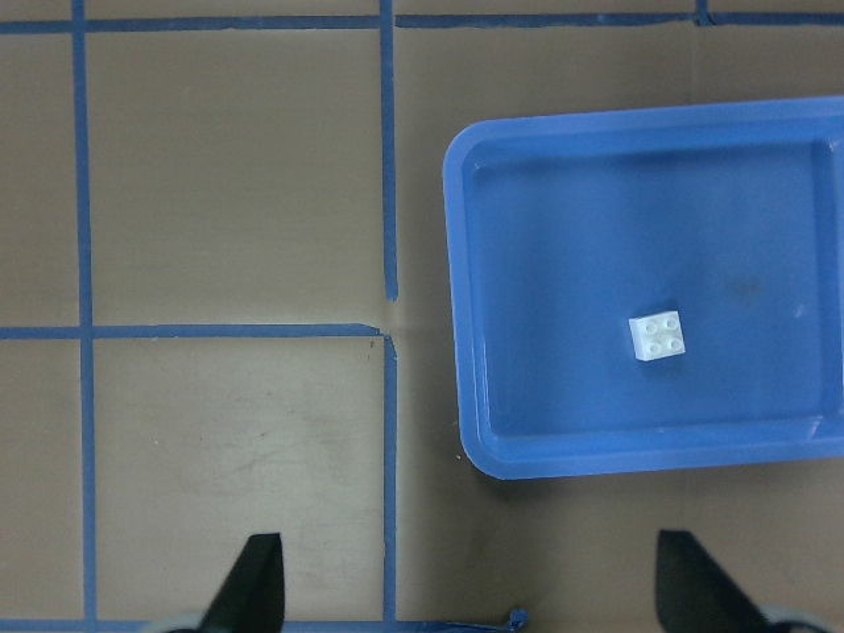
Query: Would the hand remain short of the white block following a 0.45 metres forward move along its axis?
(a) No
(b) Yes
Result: a
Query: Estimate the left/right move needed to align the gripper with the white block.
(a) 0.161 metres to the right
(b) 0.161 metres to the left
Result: a
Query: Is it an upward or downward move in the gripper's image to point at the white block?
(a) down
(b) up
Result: b
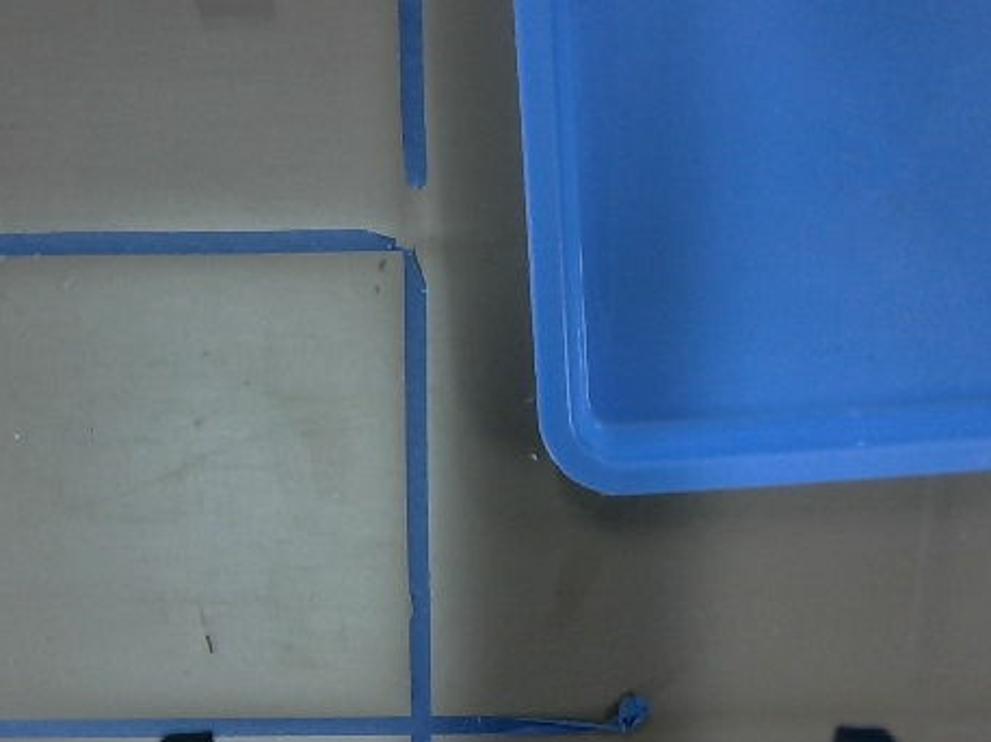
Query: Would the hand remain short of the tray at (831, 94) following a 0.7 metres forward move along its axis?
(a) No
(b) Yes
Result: a
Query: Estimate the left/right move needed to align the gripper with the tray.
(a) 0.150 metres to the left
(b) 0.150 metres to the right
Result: b
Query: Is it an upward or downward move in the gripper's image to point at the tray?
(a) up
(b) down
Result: a
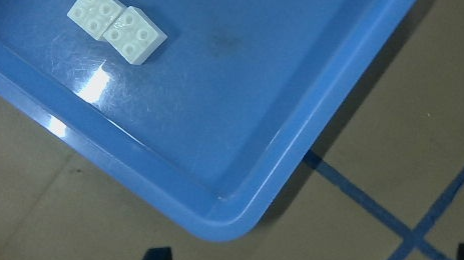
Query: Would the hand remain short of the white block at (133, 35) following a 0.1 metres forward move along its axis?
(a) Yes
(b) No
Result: a
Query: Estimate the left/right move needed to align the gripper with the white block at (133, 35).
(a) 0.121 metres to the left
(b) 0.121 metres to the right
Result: a
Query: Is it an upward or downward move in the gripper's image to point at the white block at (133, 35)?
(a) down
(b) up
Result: b
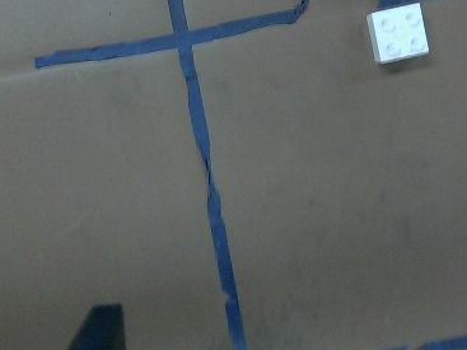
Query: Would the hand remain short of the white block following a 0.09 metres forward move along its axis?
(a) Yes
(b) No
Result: a
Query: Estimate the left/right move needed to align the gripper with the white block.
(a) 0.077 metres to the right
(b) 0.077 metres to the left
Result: a
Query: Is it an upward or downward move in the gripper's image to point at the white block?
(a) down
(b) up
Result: b
